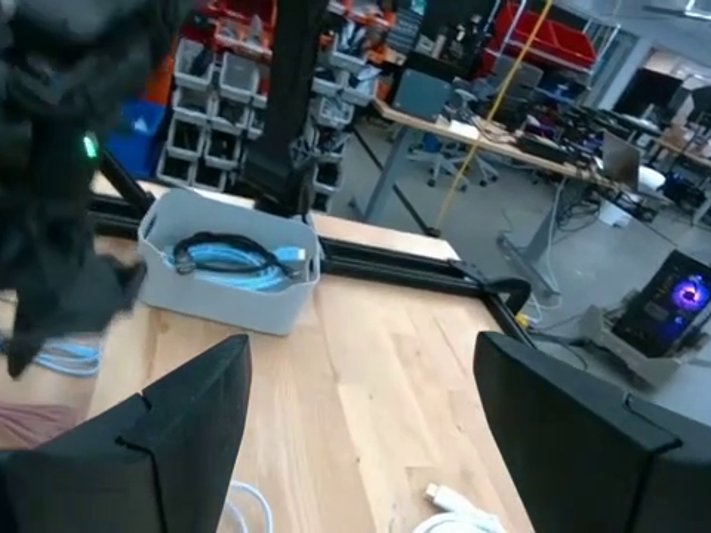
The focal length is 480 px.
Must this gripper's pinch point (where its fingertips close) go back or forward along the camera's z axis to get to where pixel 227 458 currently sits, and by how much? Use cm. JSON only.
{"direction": "back", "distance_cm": 2.5}

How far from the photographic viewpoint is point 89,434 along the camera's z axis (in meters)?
0.058

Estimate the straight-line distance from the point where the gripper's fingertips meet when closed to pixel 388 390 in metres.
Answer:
0.442

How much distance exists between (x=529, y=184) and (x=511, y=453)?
5394mm

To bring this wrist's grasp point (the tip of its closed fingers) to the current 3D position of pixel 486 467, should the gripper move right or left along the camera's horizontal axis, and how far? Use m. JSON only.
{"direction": "right", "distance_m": 0.129}

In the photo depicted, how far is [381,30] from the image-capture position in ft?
6.699

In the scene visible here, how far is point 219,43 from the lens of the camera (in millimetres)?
1991

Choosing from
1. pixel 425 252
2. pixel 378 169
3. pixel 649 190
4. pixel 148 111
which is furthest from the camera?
pixel 378 169

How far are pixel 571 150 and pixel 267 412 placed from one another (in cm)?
266.5

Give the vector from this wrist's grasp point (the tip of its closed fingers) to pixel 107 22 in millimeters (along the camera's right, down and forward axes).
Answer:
(-140, -155, 144)

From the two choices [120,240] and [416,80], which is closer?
[120,240]

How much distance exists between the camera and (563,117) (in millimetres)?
2974

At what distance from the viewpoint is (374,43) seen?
209.5 cm

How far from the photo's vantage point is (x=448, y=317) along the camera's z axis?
712 millimetres

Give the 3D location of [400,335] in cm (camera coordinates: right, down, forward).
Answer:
(5.7, 9.0, 62.9)

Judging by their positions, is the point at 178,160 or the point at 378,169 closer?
the point at 178,160

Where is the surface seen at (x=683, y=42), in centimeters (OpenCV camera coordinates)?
(302.5, -208.0, 462.0)

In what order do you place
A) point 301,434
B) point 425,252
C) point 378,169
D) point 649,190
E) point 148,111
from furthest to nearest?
point 378,169
point 649,190
point 148,111
point 425,252
point 301,434

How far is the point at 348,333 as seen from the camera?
59.3 centimetres

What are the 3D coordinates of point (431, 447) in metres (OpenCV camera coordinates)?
(0.075, 0.182, 0.483)

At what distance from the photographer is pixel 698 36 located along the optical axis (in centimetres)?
458.9

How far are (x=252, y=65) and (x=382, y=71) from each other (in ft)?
1.948

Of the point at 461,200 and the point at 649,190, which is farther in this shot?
the point at 461,200

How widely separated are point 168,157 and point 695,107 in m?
4.659

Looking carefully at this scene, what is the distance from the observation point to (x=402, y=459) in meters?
0.457

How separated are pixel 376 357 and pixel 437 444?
0.125 m

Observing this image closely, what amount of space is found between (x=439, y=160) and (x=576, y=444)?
4.146 m
